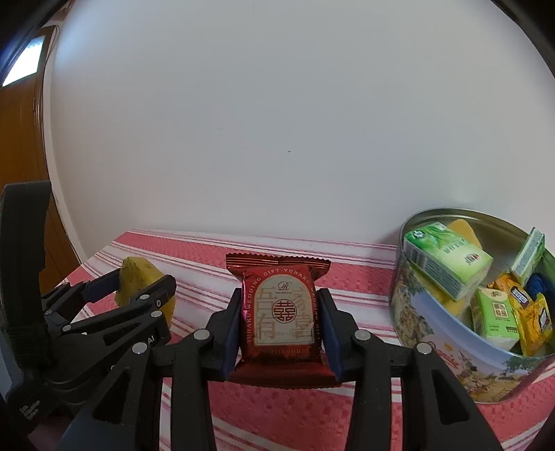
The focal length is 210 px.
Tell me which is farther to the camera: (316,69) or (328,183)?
(328,183)

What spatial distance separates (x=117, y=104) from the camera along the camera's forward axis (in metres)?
0.338

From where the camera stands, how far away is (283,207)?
1.198ft

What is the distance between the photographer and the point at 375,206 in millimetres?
313

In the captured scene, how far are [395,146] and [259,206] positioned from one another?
25.0cm

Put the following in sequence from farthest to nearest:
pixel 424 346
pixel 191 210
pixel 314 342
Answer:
1. pixel 191 210
2. pixel 314 342
3. pixel 424 346

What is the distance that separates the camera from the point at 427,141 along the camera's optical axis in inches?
8.98

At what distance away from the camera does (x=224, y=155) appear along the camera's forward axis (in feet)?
1.130

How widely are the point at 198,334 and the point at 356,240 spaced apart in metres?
0.329

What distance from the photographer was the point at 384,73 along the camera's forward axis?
0.194m

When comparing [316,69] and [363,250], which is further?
[363,250]

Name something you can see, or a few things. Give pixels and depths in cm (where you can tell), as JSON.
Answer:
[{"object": "round tin", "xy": [451, 361]}, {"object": "white wall", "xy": [278, 121], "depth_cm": 28.7}, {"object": "red packet", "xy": [281, 312], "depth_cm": 9.4}]

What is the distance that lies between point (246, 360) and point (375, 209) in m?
0.305

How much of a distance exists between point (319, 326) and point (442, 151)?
1.025ft

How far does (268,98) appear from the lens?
0.881 feet

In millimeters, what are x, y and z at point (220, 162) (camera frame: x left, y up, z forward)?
(100, 136, 354)

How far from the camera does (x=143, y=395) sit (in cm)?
4.2

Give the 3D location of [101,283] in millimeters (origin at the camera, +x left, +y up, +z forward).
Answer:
(175, -45, 154)
